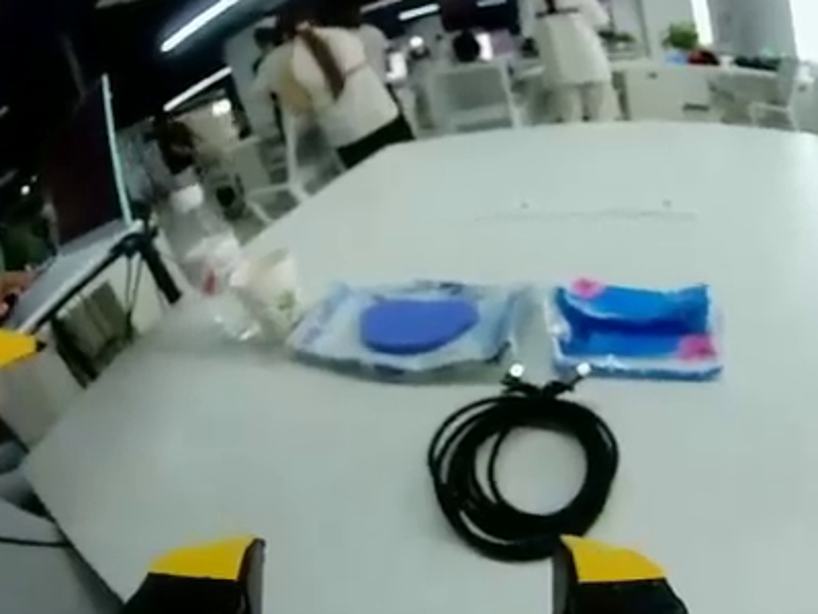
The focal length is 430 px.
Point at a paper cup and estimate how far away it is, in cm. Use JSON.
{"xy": [264, 281], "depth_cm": 38.5}
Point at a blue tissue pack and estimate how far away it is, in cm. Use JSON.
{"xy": [628, 332], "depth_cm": 28.8}
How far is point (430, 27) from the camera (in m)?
3.04
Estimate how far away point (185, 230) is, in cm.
39.9
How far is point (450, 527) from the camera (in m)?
0.22
